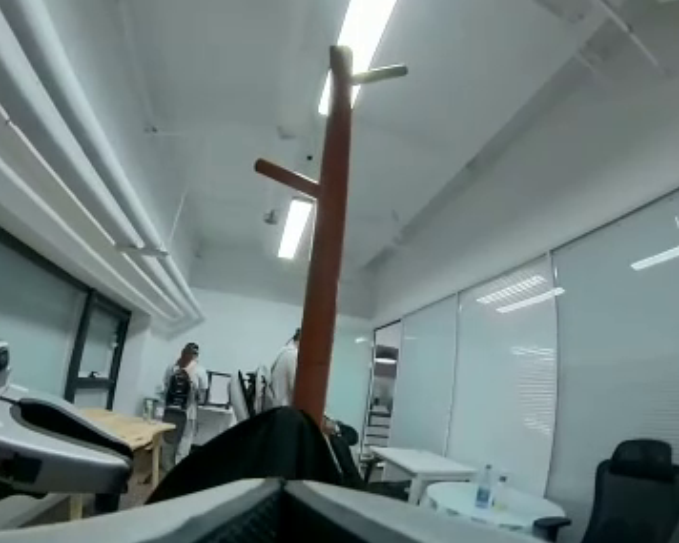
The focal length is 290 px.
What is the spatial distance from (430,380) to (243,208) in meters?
3.056

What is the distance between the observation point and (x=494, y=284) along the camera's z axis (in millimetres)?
2616

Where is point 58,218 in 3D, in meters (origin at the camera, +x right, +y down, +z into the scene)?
(-1.707, -0.454, 1.328)

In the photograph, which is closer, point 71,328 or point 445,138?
point 71,328

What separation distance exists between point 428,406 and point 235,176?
10.726 feet

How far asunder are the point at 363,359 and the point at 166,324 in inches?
123.01

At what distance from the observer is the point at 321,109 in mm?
1838

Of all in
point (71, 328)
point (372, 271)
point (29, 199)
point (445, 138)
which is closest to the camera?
point (29, 199)

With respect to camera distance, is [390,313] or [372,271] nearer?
[390,313]

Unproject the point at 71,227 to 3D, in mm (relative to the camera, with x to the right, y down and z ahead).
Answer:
(-1756, -411, 1478)

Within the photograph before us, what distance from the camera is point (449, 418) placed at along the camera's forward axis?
8.414 ft

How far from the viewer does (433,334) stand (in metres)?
3.273

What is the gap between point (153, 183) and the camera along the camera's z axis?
250.7cm

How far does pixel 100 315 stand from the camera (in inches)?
94.79

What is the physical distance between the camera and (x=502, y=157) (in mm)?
2832

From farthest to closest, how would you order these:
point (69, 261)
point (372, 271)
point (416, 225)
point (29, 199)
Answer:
point (372, 271)
point (416, 225)
point (69, 261)
point (29, 199)

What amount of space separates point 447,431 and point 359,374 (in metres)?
2.118

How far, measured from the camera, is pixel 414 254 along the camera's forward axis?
4.109 meters

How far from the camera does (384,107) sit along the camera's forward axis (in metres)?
2.440

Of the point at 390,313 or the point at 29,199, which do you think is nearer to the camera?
the point at 29,199

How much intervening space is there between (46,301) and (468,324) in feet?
12.441

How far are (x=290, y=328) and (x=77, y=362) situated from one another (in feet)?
9.824

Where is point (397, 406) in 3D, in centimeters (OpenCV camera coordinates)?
(80.2, 168.9, 346.3)
